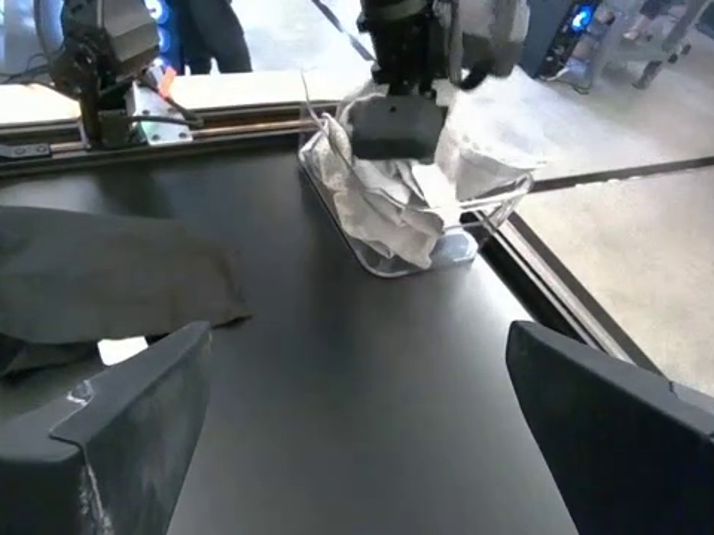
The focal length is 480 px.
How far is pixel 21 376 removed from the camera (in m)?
0.34

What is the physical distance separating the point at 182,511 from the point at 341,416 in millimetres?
134

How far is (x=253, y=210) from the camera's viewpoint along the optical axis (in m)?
0.52

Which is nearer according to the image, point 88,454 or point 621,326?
point 88,454

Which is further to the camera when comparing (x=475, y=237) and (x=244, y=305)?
(x=475, y=237)

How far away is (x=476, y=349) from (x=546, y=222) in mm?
1765

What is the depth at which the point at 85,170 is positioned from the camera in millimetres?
499

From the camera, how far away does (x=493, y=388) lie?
1.441 feet

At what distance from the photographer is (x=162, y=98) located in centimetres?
56.6

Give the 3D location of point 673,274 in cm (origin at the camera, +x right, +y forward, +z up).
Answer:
(127.9, 203.4, -2.7)

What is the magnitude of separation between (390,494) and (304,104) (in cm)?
48.2

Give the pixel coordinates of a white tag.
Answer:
[122,352]

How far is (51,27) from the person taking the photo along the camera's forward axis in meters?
0.44

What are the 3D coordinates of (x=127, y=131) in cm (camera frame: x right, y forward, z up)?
(-24.9, 50.5, 14.7)

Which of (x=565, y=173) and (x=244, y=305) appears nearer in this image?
(x=244, y=305)

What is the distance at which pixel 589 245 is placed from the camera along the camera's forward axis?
2.03 metres

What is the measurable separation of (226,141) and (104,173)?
0.466 feet

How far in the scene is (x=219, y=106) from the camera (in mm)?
598
